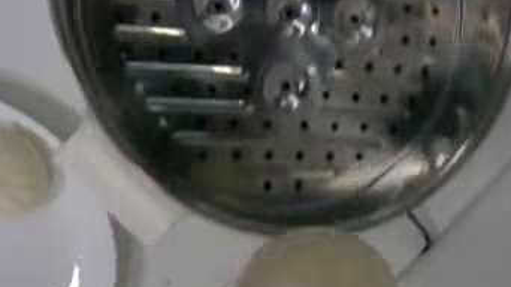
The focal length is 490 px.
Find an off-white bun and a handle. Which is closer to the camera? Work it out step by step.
Off-white bun: pixel (3, 166), depth ≈ 44.6 cm
Handle: pixel (139, 204), depth ≈ 35.4 cm
Depths: 35.4 < 44.6
Closer to the camera: handle
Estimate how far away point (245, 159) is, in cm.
36.6
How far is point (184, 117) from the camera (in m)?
0.352
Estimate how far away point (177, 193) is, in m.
0.339
